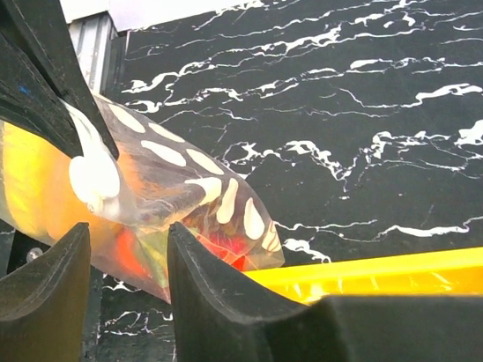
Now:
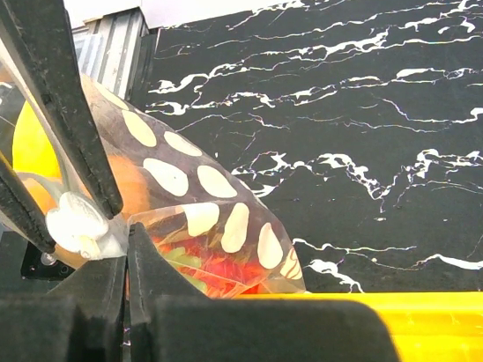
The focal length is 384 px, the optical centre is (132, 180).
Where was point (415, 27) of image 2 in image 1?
[364, 22]
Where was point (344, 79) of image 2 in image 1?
[304, 72]
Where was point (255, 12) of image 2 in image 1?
[218, 13]
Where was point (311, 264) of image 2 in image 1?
[285, 244]
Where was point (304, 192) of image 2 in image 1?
[275, 178]
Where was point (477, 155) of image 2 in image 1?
[424, 135]
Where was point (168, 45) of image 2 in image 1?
[138, 46]
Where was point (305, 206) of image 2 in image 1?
[276, 191]
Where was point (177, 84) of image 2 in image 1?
[149, 84]
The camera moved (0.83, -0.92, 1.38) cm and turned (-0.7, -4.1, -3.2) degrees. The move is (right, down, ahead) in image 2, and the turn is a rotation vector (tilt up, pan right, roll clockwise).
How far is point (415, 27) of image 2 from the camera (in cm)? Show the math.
Match in image 1: (364, 22)
Lens distortion: small
With the camera's turn undone = (364, 22) rotated by (0.7, 4.1, 3.2) degrees = (414, 23)
Shift in y = 23 - 27 = -4 px, too small to triangulate
Depth by eye ≈ 40.4 cm
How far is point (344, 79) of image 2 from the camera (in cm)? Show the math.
Match in image 1: (304, 72)
Lens distortion: small
With the camera's turn undone = (304, 72) rotated by (0.7, 4.1, 3.2) degrees = (345, 74)
Shift in y = 74 - 79 = -5 px, too small to triangulate
Depth by eye ≈ 40.2 cm
